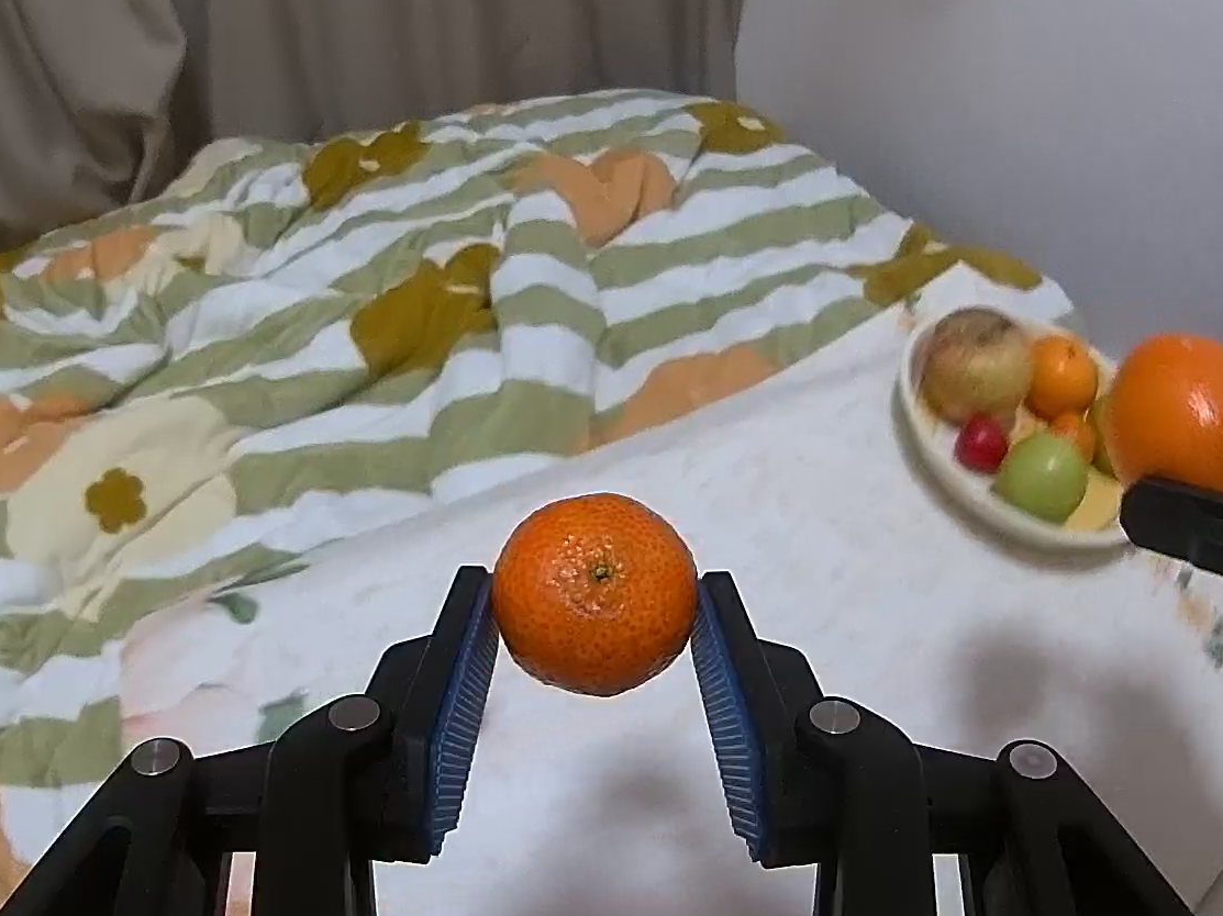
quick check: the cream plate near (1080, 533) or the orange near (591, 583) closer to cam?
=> Should be the orange.
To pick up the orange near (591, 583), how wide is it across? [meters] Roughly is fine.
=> Close to 0.03 meters.
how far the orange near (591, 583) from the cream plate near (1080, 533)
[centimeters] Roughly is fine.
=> Best guess: 32 centimeters.
